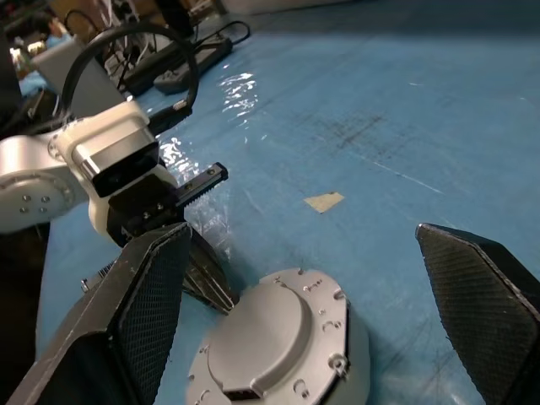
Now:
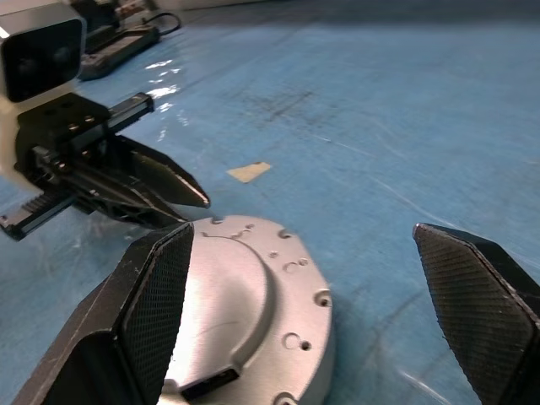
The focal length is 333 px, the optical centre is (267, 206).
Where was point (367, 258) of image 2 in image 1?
[430, 295]
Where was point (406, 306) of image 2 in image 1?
hidden
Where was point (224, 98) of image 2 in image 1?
[296, 119]
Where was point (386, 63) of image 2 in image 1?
[457, 84]
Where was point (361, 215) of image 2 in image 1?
hidden
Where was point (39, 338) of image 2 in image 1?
hidden
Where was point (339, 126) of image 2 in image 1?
[408, 158]
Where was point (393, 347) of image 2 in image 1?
[450, 378]
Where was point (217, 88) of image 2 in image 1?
[289, 107]
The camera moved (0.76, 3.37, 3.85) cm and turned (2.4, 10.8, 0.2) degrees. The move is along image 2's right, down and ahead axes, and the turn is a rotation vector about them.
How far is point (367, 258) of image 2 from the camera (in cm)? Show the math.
Match in image 1: (430, 295)
Lens distortion: small
Without the rotation = (430, 295) rotated by (-2.4, -10.8, -0.2) degrees = (360, 303)
Disparity in y = 303 - 258 = 45 px
Pixels from centre = 303 - 206 = 97 px
Depth = (focal length * move down - pixels from centre * move ahead) / disparity = (333 * 3.37 - 97 * 3.85) / 45 = (1122.21 - 373.45) / 45 = 748.76 / 45 = 16.6 cm
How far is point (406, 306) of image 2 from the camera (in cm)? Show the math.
Match in image 1: hidden, so can't triangulate
Depth ~ 14.0 cm
